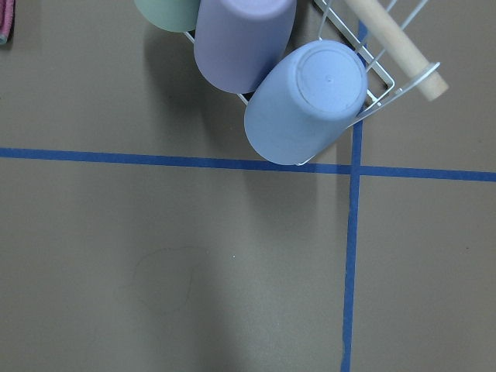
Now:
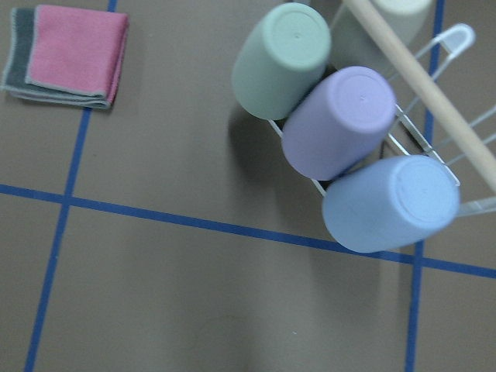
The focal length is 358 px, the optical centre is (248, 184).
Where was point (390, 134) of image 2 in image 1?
[319, 36]
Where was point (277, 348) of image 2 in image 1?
[220, 272]
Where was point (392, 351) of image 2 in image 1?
[334, 261]
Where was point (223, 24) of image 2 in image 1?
out of view
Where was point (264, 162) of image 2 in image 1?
[187, 85]
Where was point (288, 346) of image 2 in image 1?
[232, 269]
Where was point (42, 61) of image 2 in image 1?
out of view
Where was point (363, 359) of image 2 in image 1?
[306, 272]
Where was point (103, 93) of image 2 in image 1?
out of view
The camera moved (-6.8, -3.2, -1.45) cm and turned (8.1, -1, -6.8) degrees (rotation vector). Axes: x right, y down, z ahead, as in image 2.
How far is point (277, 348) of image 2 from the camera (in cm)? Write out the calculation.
In image 1: (220, 272)
Lens distortion: small
Corrected for the turn = (220, 272) rotated by (-8.1, 1, 6.8) degrees = (211, 324)
Disparity in x = 211 - 277 = -66 px
Pixels from centre = 211 - 248 = -37 px
Depth = (focal length * move right - pixels from centre * move ahead) / disparity = (358 * (-6.8) - (-37) * (-1.45)) / (-66) = (-2434.4 - 53.65) / (-66) = -2488.05 / (-66) = 37.7 cm
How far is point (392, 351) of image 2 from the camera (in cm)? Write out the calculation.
In image 1: (334, 261)
Lens distortion: small
Corrected for the turn = (334, 261) rotated by (-8.1, 1, 6.8) degrees = (331, 327)
Disparity in x = 331 - 392 = -61 px
Pixels from centre = 331 - 248 = 83 px
Depth = (focal length * move right - pixels from centre * move ahead) / disparity = (358 * (-6.8) - 83 * (-1.45)) / (-61) = (-2434.4 - (-120.35)) / (-61) = -2314.05 / (-61) = 37.9 cm
